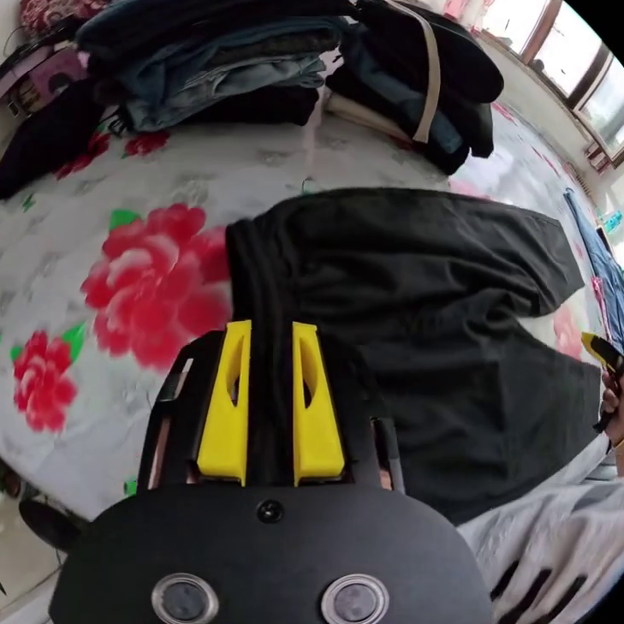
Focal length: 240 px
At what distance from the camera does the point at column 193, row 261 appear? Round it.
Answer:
24 centimeters
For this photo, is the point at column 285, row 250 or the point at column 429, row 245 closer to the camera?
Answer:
The point at column 285, row 250
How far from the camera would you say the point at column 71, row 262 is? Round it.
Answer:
21 centimeters
